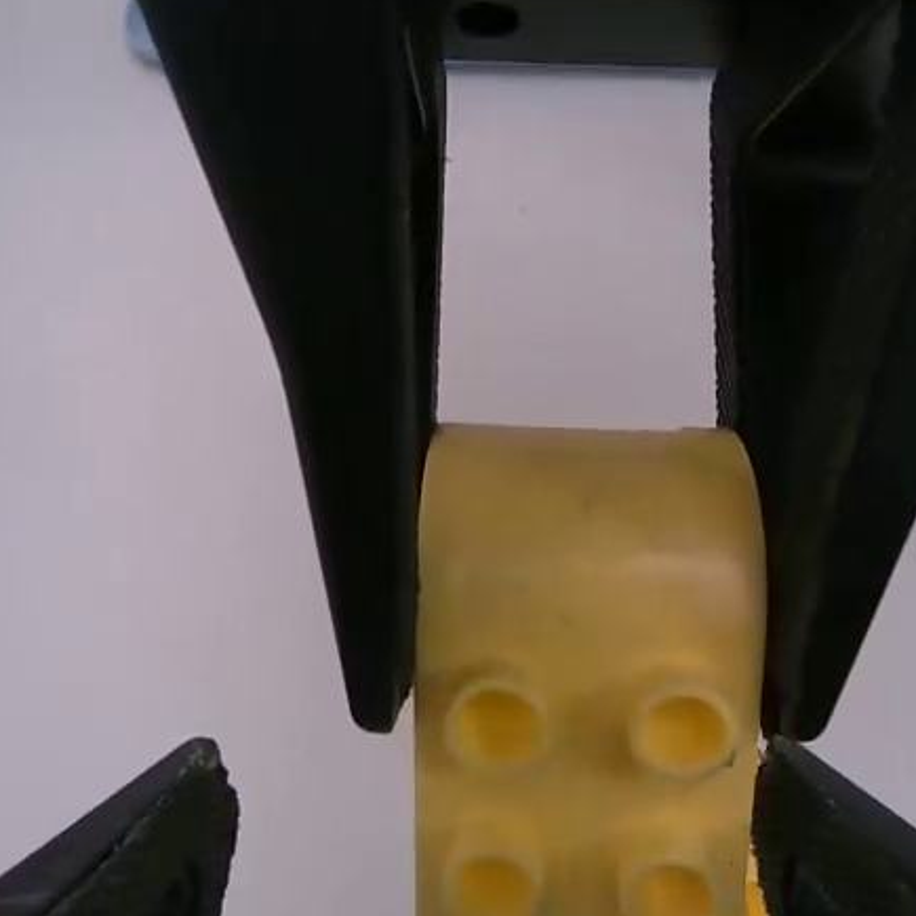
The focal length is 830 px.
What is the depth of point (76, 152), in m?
0.45
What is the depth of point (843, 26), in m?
0.07
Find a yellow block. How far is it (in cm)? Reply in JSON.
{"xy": [592, 622], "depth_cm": 7.3}
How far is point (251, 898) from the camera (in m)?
0.29
